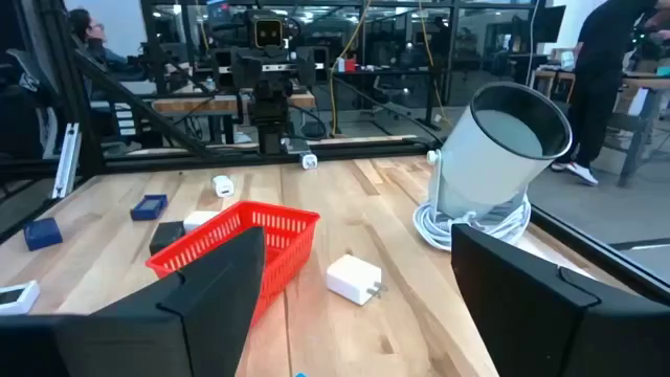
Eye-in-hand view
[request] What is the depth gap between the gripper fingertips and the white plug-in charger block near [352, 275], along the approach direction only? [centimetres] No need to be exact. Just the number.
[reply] 19
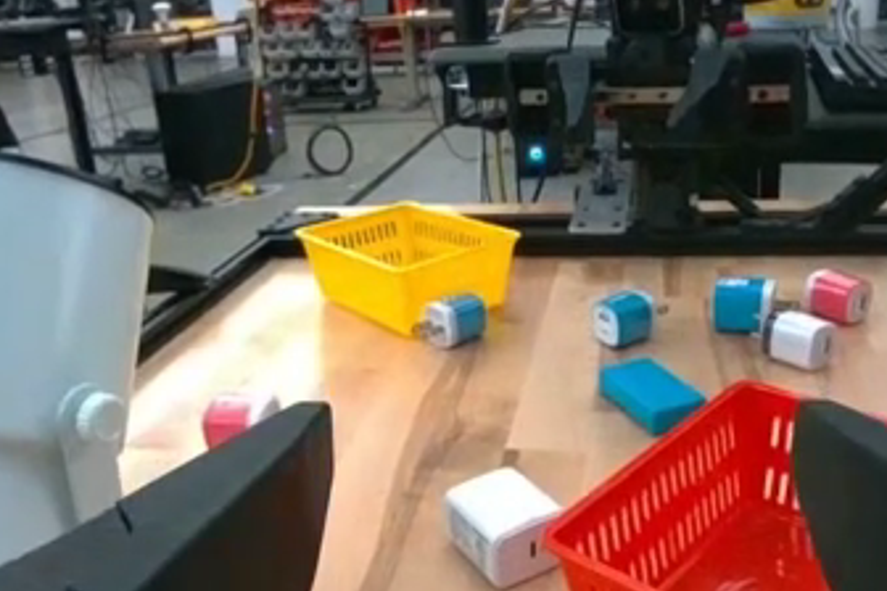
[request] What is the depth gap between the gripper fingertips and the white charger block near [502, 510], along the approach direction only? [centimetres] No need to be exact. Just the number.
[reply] 21
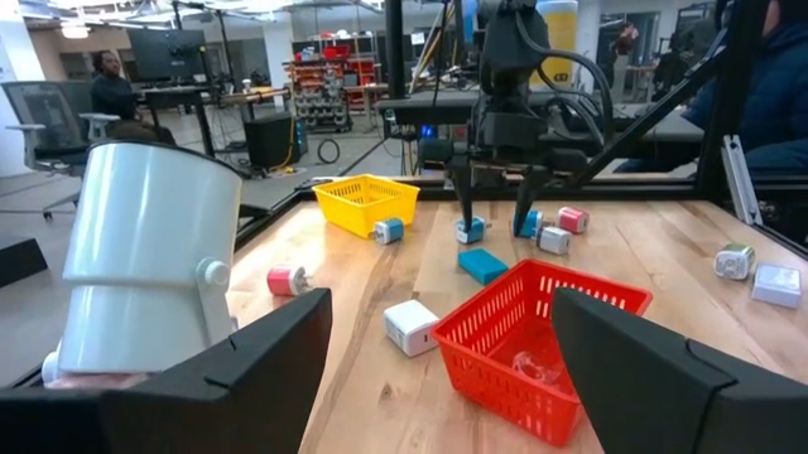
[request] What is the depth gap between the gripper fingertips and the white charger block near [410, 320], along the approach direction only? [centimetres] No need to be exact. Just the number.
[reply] 22
